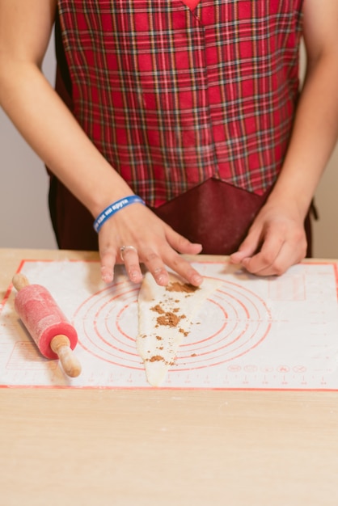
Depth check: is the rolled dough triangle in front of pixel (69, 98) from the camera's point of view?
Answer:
yes
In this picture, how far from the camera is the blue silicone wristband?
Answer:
1367 millimeters
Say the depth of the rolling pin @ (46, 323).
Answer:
1151 millimeters
